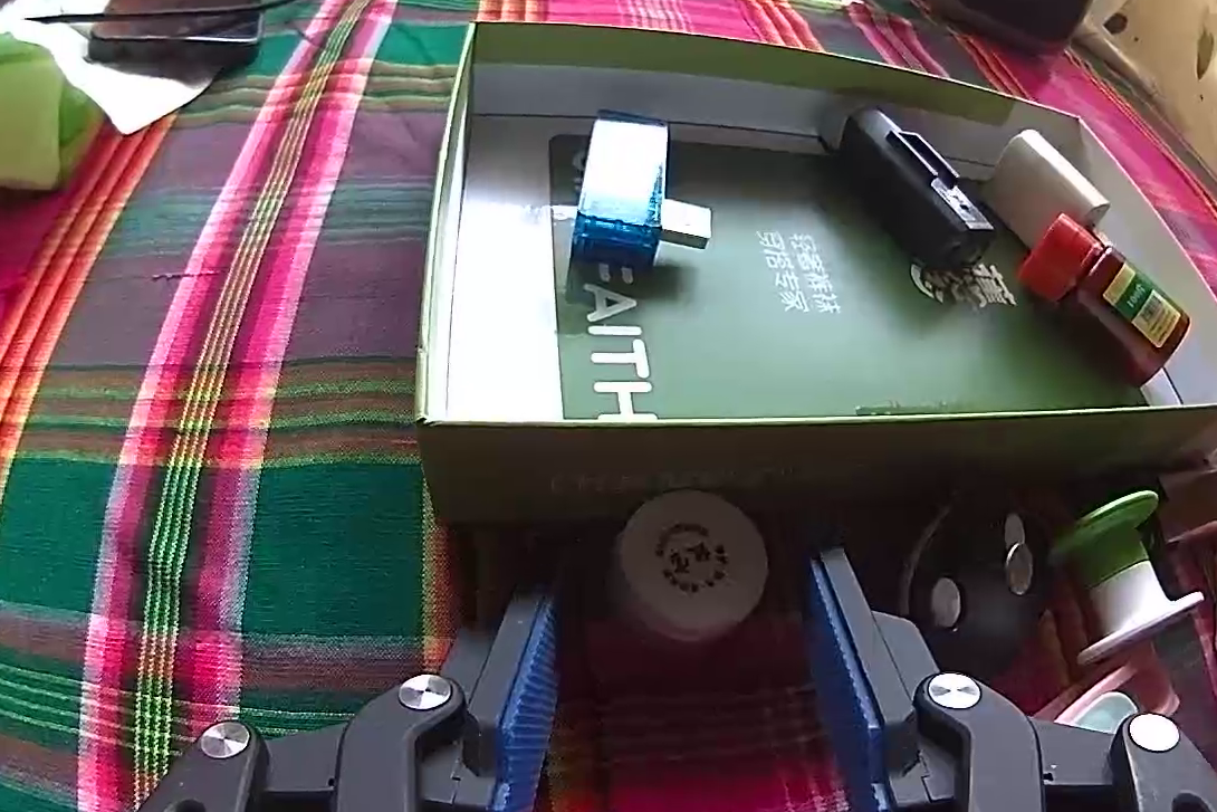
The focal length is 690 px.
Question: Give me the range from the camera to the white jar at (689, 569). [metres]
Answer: 0.115 m

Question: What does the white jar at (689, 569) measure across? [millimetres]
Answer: 27 mm

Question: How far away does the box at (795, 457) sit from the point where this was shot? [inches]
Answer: 4.9 in

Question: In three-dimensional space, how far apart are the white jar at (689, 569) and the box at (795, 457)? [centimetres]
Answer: 2.8 cm

